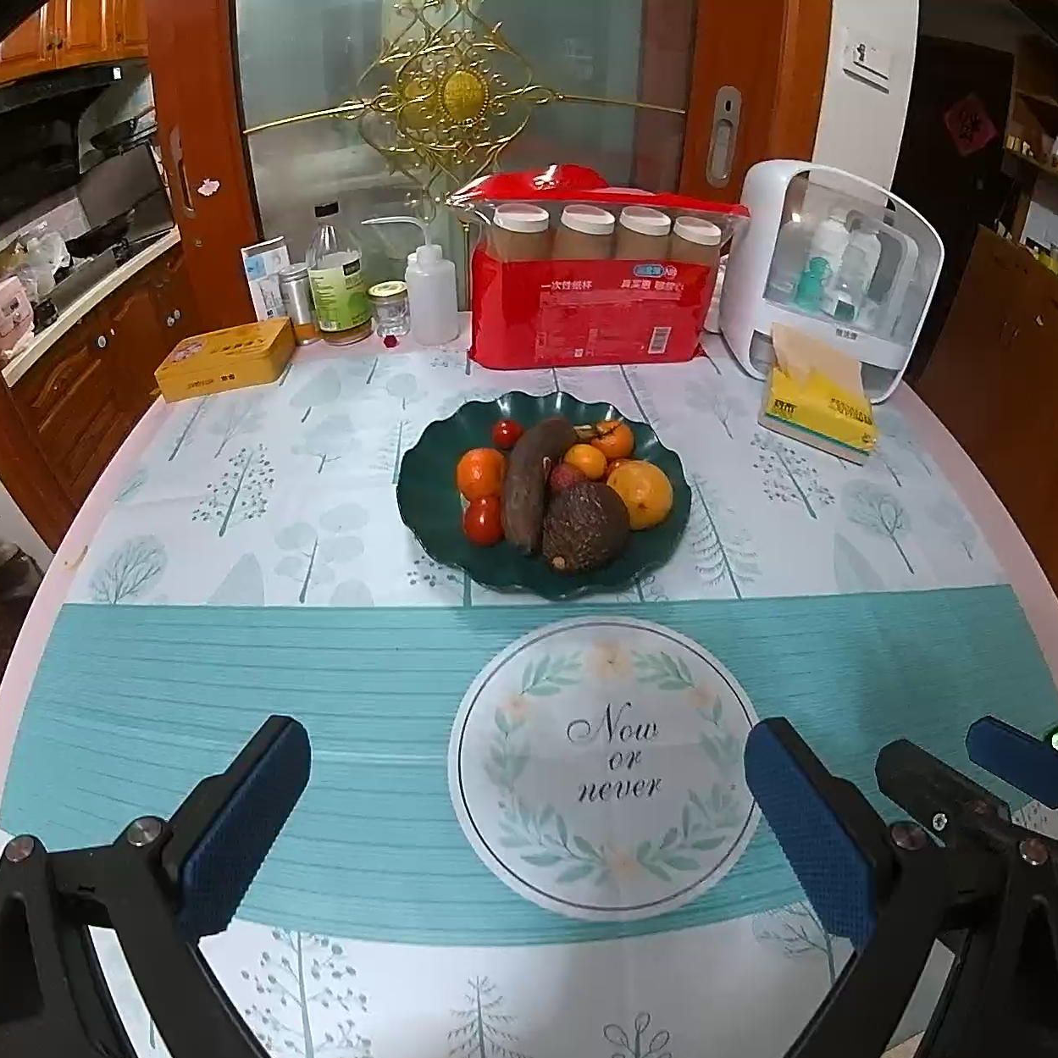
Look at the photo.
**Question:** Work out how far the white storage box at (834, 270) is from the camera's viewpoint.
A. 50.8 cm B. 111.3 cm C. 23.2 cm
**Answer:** A. 50.8 cm

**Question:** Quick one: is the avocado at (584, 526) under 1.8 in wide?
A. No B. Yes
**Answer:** A. No

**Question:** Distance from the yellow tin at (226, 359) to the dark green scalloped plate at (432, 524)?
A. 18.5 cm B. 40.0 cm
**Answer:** B. 40.0 cm

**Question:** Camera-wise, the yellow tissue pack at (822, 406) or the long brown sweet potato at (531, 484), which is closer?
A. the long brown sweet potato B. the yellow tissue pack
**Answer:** A. the long brown sweet potato

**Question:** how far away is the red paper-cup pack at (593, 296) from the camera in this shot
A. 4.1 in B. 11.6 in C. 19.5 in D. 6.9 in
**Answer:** C. 19.5 in

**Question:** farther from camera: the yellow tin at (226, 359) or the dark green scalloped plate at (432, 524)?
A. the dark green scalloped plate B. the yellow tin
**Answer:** B. the yellow tin

